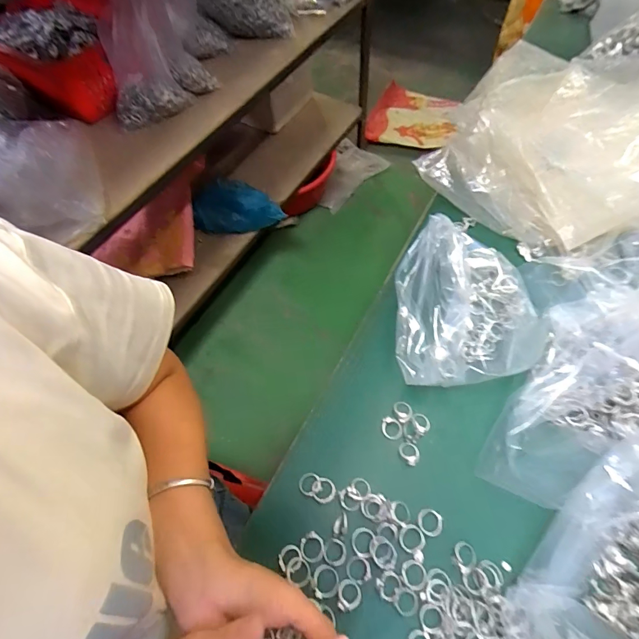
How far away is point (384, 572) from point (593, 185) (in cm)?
53.5

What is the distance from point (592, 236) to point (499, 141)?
171 millimetres

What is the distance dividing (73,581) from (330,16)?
1.27 m

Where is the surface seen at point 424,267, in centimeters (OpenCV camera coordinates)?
(12.0, -6.0, 45.3)

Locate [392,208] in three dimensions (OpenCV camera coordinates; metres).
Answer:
(0.289, -0.437, 1.564)

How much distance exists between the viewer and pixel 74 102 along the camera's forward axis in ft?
2.88

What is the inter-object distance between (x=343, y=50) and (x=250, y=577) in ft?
6.63

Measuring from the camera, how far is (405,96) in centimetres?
168.2

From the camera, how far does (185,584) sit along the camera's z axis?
0.27 m

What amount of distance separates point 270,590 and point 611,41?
0.97 metres

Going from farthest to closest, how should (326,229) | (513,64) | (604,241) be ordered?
1. (326,229)
2. (513,64)
3. (604,241)

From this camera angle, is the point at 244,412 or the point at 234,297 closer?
the point at 244,412

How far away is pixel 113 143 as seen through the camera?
0.89 m

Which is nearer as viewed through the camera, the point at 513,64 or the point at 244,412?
the point at 513,64

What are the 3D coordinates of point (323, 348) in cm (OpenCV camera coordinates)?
(1.2, 9.6, 131.9)

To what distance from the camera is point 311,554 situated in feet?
1.19

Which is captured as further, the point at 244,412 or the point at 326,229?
the point at 326,229

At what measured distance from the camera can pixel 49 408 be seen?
0.688 ft

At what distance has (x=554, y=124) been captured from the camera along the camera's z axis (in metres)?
0.61

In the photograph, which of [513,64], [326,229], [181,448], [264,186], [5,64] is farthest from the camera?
[326,229]

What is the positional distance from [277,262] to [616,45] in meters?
1.01

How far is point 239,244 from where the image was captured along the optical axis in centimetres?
120.0

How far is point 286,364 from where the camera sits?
128.7cm
